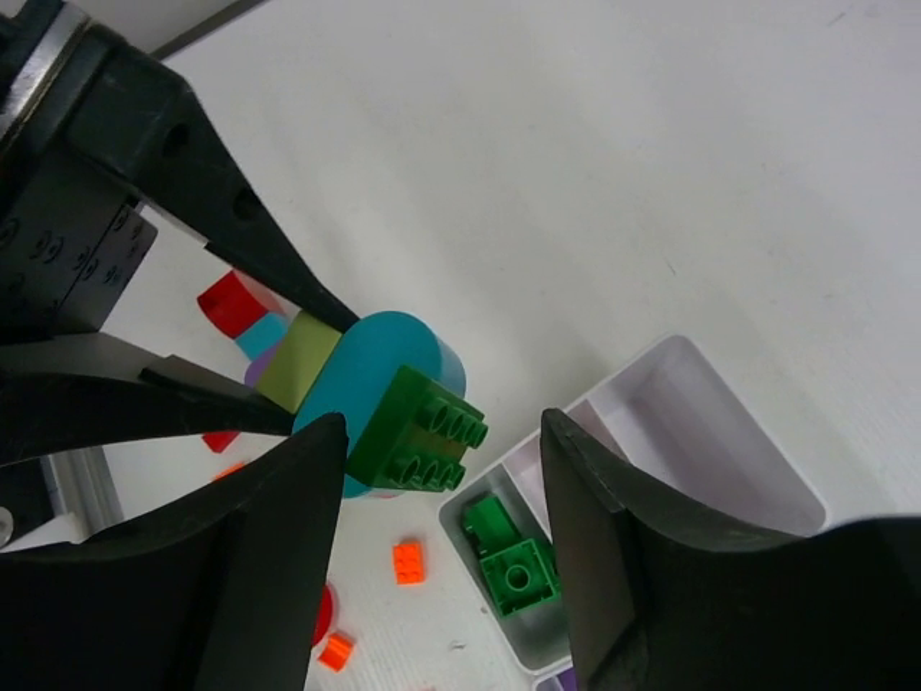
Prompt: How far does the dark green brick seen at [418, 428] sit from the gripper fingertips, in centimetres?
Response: About 0.7 centimeters.

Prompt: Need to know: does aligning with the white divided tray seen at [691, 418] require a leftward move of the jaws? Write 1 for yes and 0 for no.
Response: 0

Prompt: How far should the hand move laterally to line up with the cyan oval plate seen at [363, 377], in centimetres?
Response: 2.7 centimeters left.

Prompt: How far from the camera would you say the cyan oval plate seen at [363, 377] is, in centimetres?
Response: About 18.4 centimeters.

